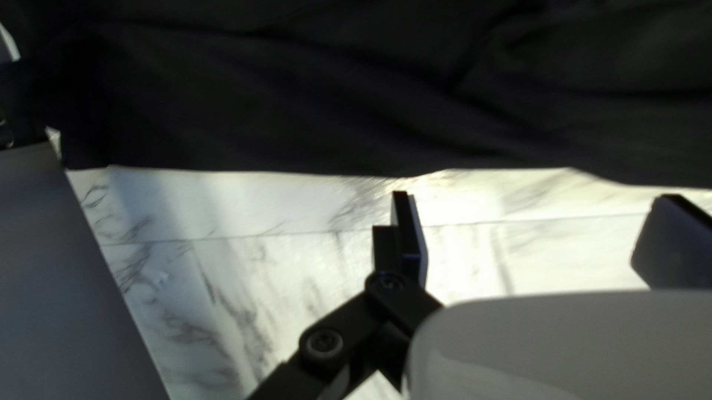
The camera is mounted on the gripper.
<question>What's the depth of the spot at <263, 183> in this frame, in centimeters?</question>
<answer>33.7 cm</answer>
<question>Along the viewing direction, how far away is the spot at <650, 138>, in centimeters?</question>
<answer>20.2 cm</answer>
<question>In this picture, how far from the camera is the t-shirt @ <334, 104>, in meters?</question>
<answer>0.270 m</answer>
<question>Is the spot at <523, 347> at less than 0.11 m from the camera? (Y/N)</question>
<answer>Y</answer>
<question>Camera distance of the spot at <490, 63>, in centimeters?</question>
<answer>22.5 cm</answer>
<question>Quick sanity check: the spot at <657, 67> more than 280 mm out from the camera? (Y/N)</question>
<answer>N</answer>
